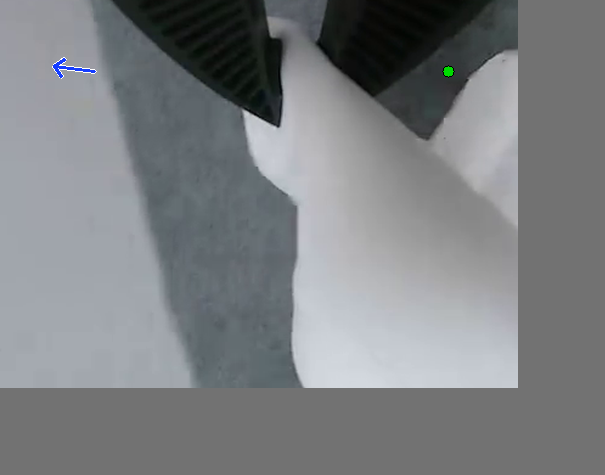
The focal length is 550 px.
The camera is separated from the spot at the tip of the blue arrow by 47.1 centimetres.
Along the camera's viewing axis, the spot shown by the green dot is 24.9 centimetres out.
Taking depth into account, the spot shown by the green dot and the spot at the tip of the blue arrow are 34.5 centimetres apart.
